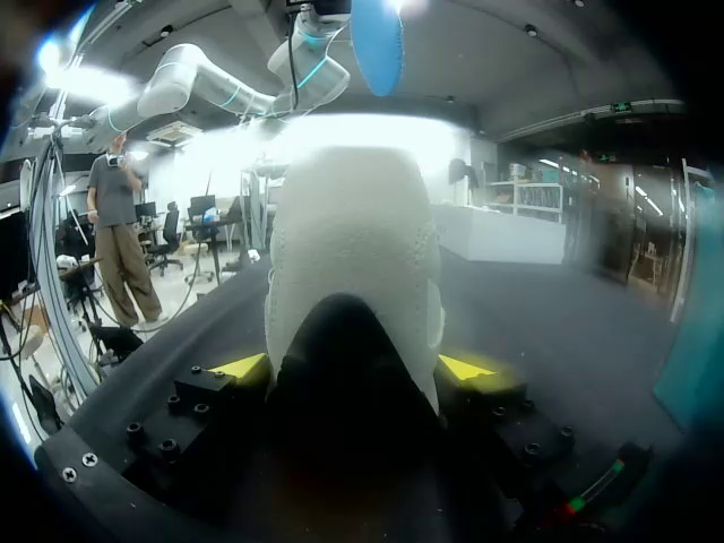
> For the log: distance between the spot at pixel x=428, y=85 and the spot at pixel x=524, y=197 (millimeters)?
2681
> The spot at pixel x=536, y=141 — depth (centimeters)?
323.9
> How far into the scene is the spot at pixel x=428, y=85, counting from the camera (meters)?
3.250
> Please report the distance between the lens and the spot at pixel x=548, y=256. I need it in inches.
16.4
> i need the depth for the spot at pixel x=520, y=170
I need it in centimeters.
318.7
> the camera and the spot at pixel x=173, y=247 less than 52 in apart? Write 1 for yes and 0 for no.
0
